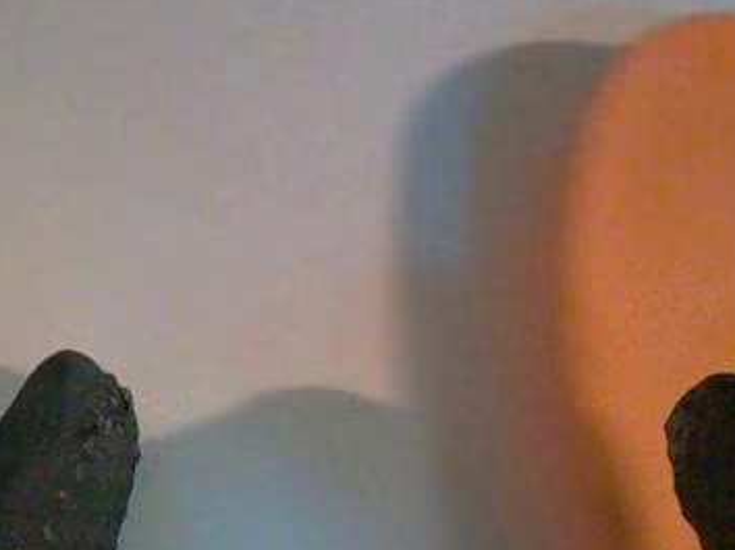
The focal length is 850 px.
**Question:** Could you tell me how far apart point 418,227 and point 167,86 really are, in cm? Answer in JSON.
**Answer:** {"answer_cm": 5.2}

**Question:** Could you tell me how far apart point 181,160 and point 214,370 really are, in cm? Answer in JSON.
**Answer:** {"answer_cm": 4.1}

**Question:** Could you tell me how far apart point 189,185 and point 370,119 really are, in cm? Answer in JSON.
**Answer:** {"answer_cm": 4.0}

**Question:** Please tell me the depth of point 17,515 as seen from the camera. [cm] Answer in JSON.
**Answer:** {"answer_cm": 6.6}

**Question:** Which is nearest the camera out of point 214,370 and point 181,160? Answer in JSON.
**Answer:** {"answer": "point 214,370"}

**Question:** What's the camera depth reading for point 418,227, in cm? Answer in JSON.
**Answer:** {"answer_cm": 15.0}

**Question:** What depth would a depth sensor at the camera report for point 167,86, in cm? Answer in JSON.
**Answer:** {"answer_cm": 15.4}

